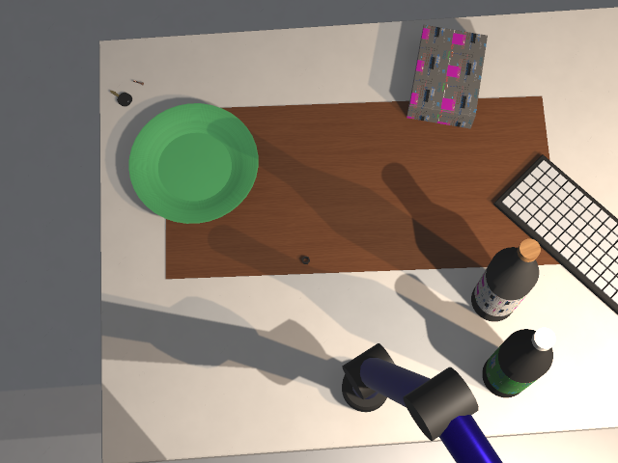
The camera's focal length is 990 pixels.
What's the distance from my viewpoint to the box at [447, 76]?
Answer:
1.76 m
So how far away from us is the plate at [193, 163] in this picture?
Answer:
1.77 m
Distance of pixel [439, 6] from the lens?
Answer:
2.66 m
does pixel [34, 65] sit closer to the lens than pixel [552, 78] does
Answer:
no
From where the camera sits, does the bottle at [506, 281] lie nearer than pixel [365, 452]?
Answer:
yes
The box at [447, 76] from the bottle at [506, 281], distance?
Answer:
0.45 m
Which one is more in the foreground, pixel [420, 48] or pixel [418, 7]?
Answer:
pixel [420, 48]
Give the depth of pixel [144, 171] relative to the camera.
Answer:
1.75 m
